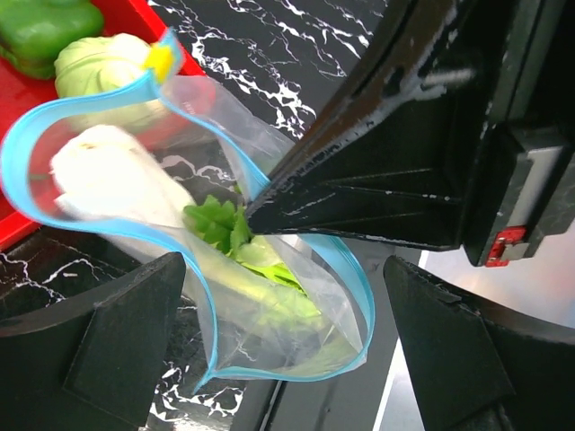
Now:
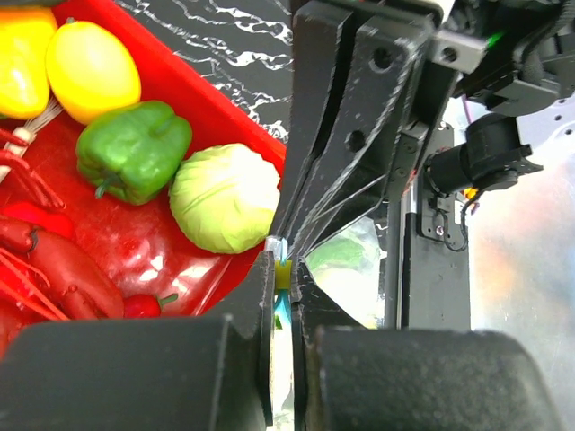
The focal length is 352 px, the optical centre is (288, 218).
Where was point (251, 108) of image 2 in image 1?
[198, 37]
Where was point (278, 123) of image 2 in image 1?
[224, 59]
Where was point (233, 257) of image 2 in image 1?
hidden
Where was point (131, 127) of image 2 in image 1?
out of view
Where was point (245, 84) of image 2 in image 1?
[200, 16]
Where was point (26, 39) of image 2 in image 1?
out of view
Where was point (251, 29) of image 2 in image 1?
out of view
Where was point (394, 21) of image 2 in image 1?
out of view
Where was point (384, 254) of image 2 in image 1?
hidden
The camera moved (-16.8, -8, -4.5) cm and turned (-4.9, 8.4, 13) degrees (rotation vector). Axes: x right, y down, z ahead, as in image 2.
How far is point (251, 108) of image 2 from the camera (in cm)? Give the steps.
Same point in image 1: (198, 37)
Lens distortion: small
Without the rotation = (198, 37) rotated by (4.9, -8.4, -13) degrees = (87, 19)
Parallax in x = 87 - 251 = -164 px
Pixels from centre = 87 - 288 = -201 px
Depth = (focal length · move right - pixels from centre · move ahead) / parallax = (352 · (-16.8) - (-201) · (-4.5)) / (-164) = (-5913.6 - 904.5) / (-164) = -6818.1 / (-164) = 41.6 cm
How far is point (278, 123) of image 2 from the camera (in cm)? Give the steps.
Same point in image 1: (224, 59)
Lens distortion: small
Without the rotation = (224, 59) rotated by (4.9, -8.4, -13) degrees = (124, 39)
Parallax in x = 124 - 278 = -154 px
Pixels from centre = 124 - 288 = -164 px
Depth = (focal length · move right - pixels from centre · move ahead) / parallax = (352 · (-16.8) - (-164) · (-4.5)) / (-154) = (-5913.6 - 738) / (-154) = -6651.6 / (-154) = 43.2 cm
